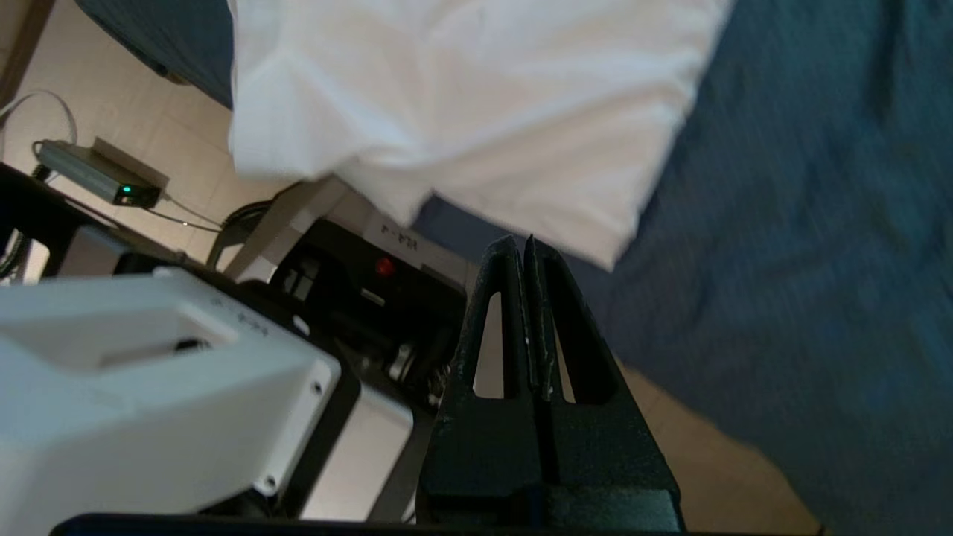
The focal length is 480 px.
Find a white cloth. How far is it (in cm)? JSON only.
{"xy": [504, 105], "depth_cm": 33.4}
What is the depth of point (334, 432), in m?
0.415
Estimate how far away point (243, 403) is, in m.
0.344
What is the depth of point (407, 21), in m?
0.347
